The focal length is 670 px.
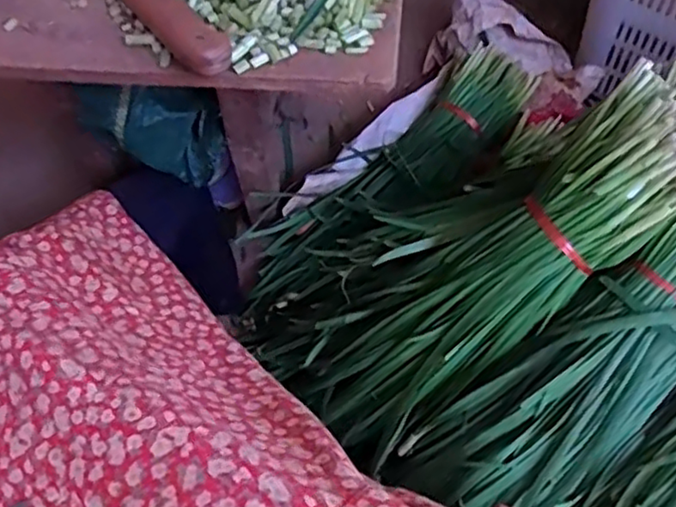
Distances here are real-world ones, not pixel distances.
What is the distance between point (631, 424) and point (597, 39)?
50.4 cm

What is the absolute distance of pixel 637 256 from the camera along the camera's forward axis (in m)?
0.523

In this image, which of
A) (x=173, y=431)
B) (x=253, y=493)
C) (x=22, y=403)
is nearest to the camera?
(x=253, y=493)

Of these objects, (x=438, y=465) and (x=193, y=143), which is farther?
(x=193, y=143)

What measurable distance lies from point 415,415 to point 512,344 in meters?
0.106

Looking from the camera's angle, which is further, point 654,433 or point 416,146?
point 416,146

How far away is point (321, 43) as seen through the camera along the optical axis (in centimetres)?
47.1

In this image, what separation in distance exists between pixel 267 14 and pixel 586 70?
0.512 m

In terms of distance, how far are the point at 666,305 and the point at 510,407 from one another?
14.5cm

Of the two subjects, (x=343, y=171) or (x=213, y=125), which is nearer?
(x=213, y=125)

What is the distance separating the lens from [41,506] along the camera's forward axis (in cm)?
36.7

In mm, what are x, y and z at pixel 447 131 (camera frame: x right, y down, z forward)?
(128, -144, 782)

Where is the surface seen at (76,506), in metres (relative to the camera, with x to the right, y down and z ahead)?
(-0.132, 0.129, 0.349)

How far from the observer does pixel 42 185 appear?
3.169 feet

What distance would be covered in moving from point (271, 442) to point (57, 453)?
0.115 meters

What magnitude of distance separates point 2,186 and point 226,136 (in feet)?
1.498

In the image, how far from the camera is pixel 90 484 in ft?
1.128

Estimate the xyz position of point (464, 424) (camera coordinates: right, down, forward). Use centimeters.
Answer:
(10.6, 14.4, 55.8)

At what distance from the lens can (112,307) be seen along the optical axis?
0.517 metres

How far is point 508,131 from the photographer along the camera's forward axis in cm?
79.4

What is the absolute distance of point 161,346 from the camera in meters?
0.485

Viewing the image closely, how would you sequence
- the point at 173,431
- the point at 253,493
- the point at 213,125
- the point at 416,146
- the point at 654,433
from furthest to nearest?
1. the point at 416,146
2. the point at 213,125
3. the point at 654,433
4. the point at 173,431
5. the point at 253,493

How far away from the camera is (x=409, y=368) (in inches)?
22.80
